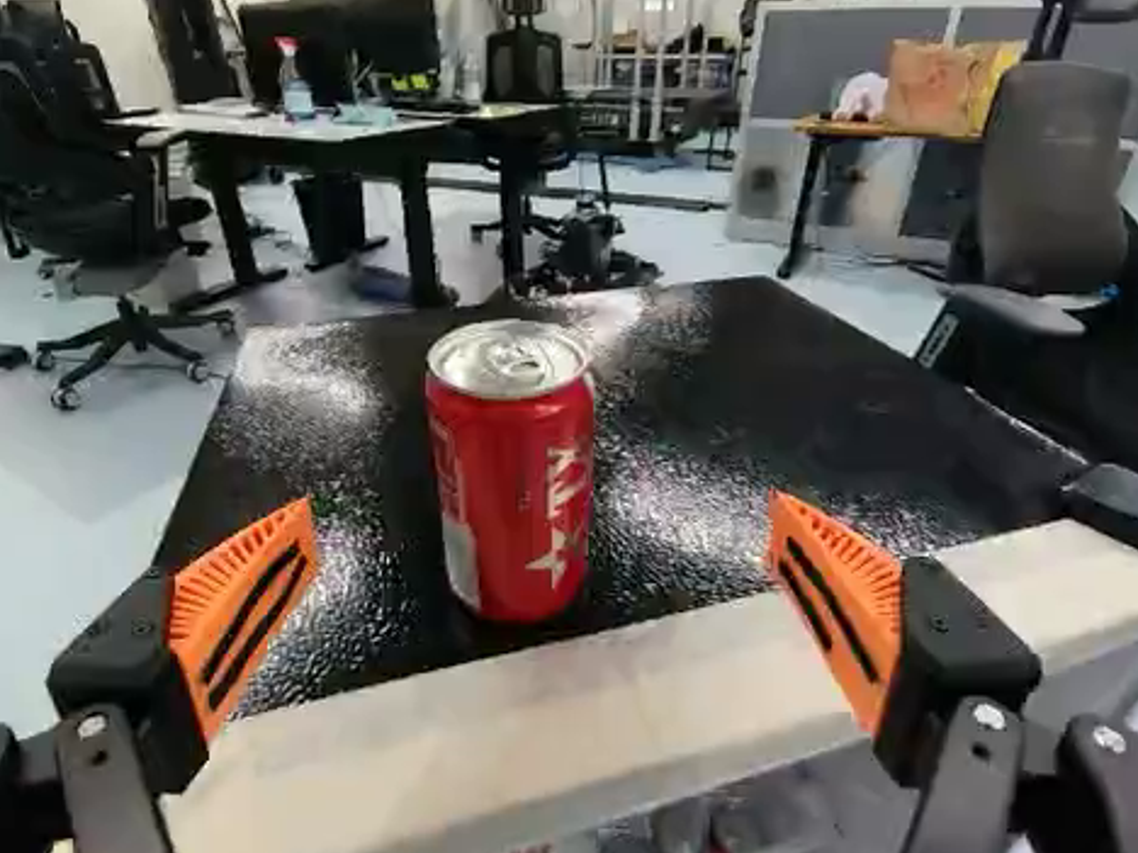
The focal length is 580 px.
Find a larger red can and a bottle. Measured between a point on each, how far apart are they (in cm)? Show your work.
Larger red can: at (511, 404), depth ≈ 17.8 cm
Bottle: at (295, 93), depth ≈ 186.4 cm
Gap in the image plane ≈ 123.7 cm
Depth gap = 186.4 - 17.8 = 168.6 cm
Distance = sqrt(gap in the image plane^2 + depth gap^2) = sqrt(123.7^2 + 168.6^2) = 209.1 cm
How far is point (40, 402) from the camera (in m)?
1.92
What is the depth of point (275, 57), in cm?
196.1
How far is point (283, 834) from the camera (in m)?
0.16
